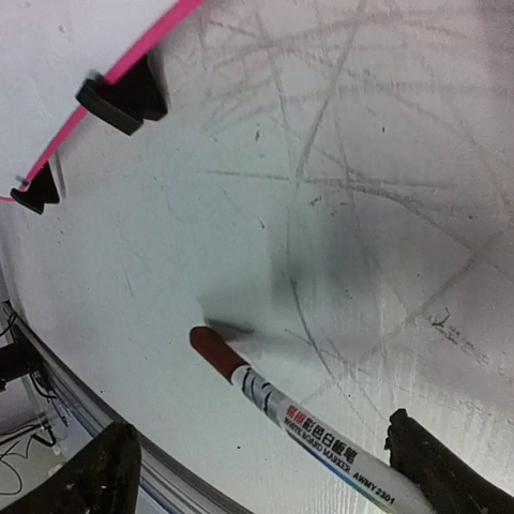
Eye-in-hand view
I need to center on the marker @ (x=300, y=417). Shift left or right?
right
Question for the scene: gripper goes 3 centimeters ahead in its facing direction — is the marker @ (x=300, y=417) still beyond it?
no
